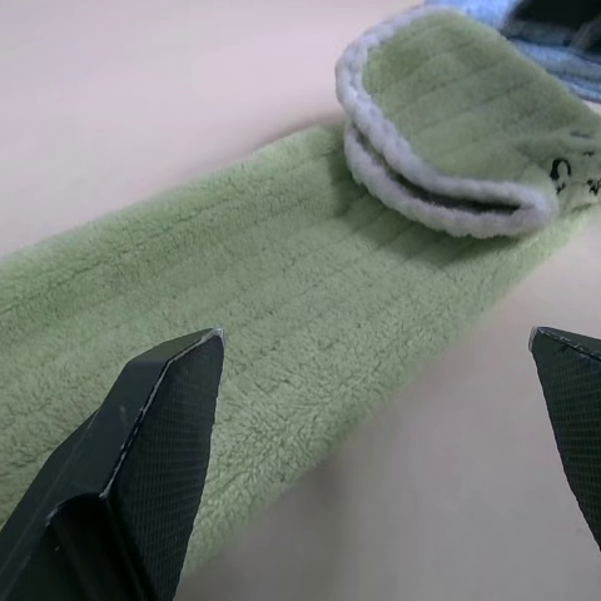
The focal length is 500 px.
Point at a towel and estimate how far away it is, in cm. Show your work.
Pixel: (467, 140)
Edges: (350, 45), (558, 213)
Size in pixels = √((558 - 350)² + (213 - 45)²) = 267 px
Physical size ≈ 10.8 cm
Distance = focal length × physical size / size in pixels = 500 × 10.8 / 267 = 20.2 cm
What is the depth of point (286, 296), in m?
0.160
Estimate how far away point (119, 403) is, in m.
0.067
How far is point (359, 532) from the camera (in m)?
0.114
